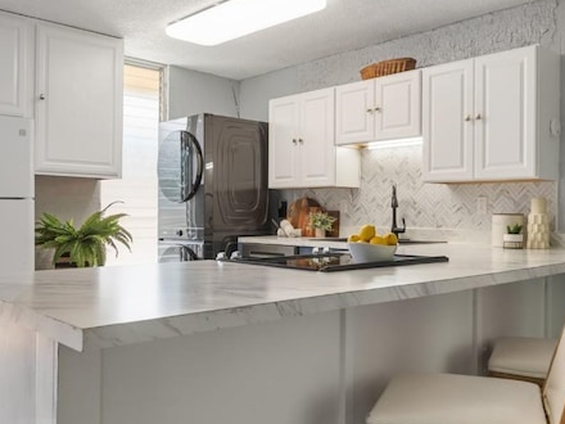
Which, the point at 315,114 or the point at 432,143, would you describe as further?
the point at 315,114

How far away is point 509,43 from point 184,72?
9.06 ft

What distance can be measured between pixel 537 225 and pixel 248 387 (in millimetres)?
2334

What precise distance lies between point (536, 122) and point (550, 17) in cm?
77

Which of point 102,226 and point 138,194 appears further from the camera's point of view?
point 138,194

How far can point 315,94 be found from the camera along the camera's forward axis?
13.9ft

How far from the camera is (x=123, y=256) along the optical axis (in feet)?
15.7

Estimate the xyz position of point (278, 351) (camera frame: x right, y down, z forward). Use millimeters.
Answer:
(-11, 363, 1468)

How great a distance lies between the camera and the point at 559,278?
289 centimetres

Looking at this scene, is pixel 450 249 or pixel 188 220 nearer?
pixel 450 249

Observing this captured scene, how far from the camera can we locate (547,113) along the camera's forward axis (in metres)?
3.14

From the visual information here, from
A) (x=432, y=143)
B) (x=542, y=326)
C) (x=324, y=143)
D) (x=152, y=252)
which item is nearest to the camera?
(x=542, y=326)

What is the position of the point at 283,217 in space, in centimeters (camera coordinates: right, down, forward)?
(1, 5, 485)

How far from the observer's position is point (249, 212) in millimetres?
4657

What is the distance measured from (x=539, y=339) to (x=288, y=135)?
2.73m

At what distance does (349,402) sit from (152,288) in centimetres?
70

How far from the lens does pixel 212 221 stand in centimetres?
431

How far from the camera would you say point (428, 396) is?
4.63 ft

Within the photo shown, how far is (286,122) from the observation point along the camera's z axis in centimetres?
450

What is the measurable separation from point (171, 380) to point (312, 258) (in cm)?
91

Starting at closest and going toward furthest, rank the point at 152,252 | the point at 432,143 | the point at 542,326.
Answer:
the point at 542,326 < the point at 432,143 < the point at 152,252

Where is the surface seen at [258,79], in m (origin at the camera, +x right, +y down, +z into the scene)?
(-0.22, -1.23, 5.22)

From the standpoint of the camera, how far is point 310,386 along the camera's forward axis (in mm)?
1546
